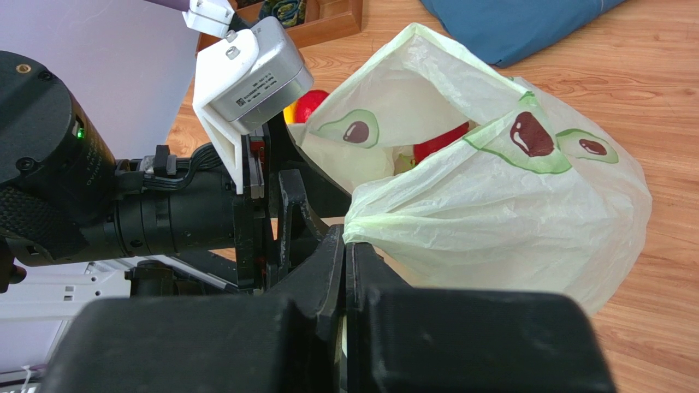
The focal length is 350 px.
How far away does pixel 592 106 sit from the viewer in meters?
0.443

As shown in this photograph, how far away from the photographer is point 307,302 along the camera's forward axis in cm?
7.4

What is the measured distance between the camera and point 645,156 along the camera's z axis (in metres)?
0.406

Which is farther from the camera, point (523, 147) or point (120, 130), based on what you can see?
point (120, 130)

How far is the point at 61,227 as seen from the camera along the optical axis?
6.53 inches

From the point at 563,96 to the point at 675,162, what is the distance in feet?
0.465

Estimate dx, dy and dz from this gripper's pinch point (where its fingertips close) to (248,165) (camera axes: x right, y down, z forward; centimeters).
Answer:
(-5.0, -3.3, 3.6)

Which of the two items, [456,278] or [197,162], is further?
[197,162]

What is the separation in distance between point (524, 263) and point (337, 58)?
0.557 meters

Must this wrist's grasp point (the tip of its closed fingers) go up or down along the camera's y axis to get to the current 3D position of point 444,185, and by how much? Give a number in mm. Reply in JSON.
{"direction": "up", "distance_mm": 21}

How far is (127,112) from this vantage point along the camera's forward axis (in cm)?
70.1

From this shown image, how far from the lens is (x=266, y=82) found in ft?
0.528

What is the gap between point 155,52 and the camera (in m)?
0.715

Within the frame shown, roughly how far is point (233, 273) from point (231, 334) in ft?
1.958

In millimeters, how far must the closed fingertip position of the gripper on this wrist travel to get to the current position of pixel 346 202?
131

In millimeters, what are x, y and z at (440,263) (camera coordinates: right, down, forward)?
(38, 27, 141)

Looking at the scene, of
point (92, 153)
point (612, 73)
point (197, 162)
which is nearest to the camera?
point (92, 153)

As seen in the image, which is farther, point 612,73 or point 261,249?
point 612,73

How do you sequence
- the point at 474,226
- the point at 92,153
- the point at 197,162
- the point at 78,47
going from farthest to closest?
the point at 78,47 > the point at 197,162 > the point at 92,153 > the point at 474,226

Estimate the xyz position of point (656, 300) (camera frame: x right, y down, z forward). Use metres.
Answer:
(0.327, 0.110, 0.366)

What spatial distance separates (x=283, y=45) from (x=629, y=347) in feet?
1.463

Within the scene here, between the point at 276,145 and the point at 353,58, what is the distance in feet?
1.436

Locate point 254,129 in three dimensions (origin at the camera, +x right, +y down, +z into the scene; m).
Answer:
(-0.046, -0.034, 0.179)

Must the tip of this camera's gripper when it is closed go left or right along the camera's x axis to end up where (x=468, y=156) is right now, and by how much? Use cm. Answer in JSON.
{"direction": "right", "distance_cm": 5.0}

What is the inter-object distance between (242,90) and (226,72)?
0.010 m

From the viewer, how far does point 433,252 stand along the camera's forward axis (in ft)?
0.448

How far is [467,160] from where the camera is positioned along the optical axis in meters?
0.140
